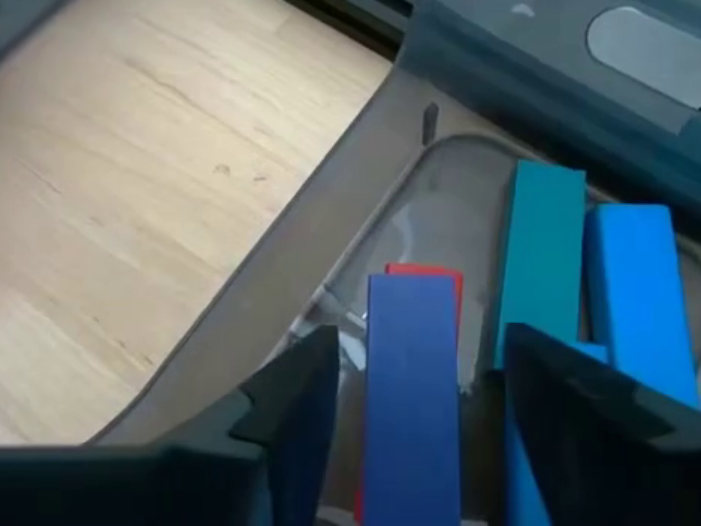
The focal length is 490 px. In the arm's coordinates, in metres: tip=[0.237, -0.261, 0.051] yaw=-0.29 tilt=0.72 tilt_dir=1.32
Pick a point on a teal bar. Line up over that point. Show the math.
Teal bar: at (540, 257)
Going straight down, the gripper lands at: (417, 351)
Gap right in the image ≈ 0.040 m
Gap up in the image ≈ 0.033 m
Image right, in the arm's axes = (cos(yaw), sin(yaw)) = (cos(-0.29), sin(-0.29)) = (0.958, -0.286)
Image up, in the arm's axes = (-sin(yaw), cos(yaw)) = (0.286, 0.958)
Move = gap right × image right + gap up × image up = 0.040 × (0.958, -0.286) + 0.033 × (0.286, 0.958) = (0.048, 0.020) m
Target = tip + move = (0.237, -0.261) + (0.048, 0.020) = (0.285, -0.241) m
Length of the move = √(0.048² + 0.020²) = 0.052 m
Already lined up (within 0.02 m)? 0.052 ≥ 0.02, so no
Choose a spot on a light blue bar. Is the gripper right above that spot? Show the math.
Light blue bar: at (630, 293)
Going straight down, the gripper lands at: (417, 351)
Gap right in the image ≈ 0.068 m
Gap up in the image ≈ 0.021 m
Image right, in the arm's axes = (cos(yaw), sin(yaw)) = (cos(-0.29), sin(-0.29)) = (0.958, -0.286)
Image up, in the arm's axes = (-sin(yaw), cos(yaw)) = (0.286, 0.958)
Move = gap right × image right + gap up × image up = 0.068 × (0.958, -0.286) + 0.021 × (0.286, 0.958) = (0.071, 0.001) m
Target = tip + move = (0.237, -0.261) + (0.071, 0.001) = (0.308, -0.260) m
Length of the move = √(0.071² + 0.001²) = 0.071 m
Lined up (within 0.02 m)? 0.071 ≥ 0.02, so no
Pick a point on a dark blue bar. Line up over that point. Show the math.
Dark blue bar: at (413, 392)
Going straight down, the gripper lands at: (417, 351)
Gap right in the image ≈ -0.001 m
Gap up in the image ≈ -0.010 m
Image right, in the arm's axes = (cos(yaw), sin(yaw)) = (cos(-0.29), sin(-0.29)) = (0.958, -0.286)
Image up, in the arm's axes = (-sin(yaw), cos(yaw)) = (0.286, 0.958)
Move = gap right × image right + gap up × image up = -0.001 × (0.958, -0.286) + (-0.010) × (0.286, 0.958) = (-0.004, -0.009) m
Target = tip + move = (0.237, -0.261) + (-0.004, -0.009) = (0.233, -0.270) m
Length of the move = √((-0.004)² + (-0.009)²) = 0.010 m
Already lined up (within 0.02 m)? 0.010 < 0.02, so yes
